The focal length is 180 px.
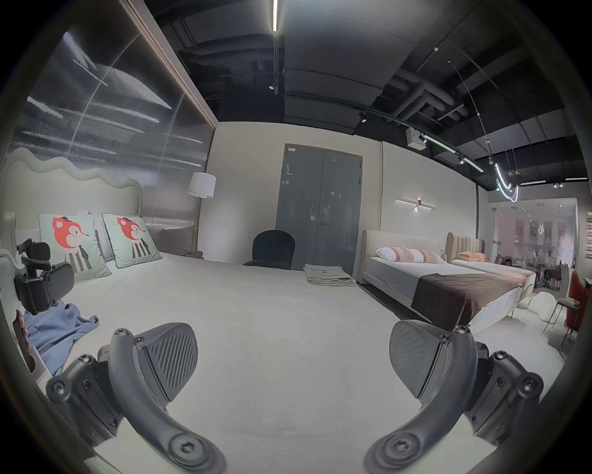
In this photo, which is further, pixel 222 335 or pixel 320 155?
pixel 320 155

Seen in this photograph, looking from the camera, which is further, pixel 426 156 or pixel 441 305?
pixel 426 156

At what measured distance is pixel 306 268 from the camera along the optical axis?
1.29 m

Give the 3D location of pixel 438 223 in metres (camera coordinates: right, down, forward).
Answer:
(3.161, -0.327, 3.046)

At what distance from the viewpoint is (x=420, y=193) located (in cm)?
298.5

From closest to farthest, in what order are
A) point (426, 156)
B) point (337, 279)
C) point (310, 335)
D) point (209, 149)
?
point (310, 335)
point (337, 279)
point (209, 149)
point (426, 156)

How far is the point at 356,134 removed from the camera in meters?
2.86

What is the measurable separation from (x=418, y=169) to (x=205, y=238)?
440.7 cm

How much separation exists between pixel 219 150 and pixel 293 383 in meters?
3.33

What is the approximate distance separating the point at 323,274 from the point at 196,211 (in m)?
2.43

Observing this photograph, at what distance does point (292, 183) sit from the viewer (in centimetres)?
283.3

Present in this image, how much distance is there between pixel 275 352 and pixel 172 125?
250.6cm

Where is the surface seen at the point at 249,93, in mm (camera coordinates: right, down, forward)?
(-930, -2897, 2671)

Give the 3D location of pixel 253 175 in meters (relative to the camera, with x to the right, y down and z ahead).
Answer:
(-0.706, -1.046, 2.762)

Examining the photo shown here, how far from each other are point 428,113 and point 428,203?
2169mm

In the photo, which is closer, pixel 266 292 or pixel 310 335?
pixel 310 335

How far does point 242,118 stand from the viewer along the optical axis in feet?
8.83

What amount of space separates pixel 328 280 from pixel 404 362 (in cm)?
92.1

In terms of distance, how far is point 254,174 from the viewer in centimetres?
276.3

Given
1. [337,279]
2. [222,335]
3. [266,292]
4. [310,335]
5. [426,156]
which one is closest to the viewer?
[222,335]

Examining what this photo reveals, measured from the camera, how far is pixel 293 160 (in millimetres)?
2813

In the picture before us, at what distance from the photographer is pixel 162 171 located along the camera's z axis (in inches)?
62.80

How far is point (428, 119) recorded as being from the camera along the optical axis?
2.67 meters
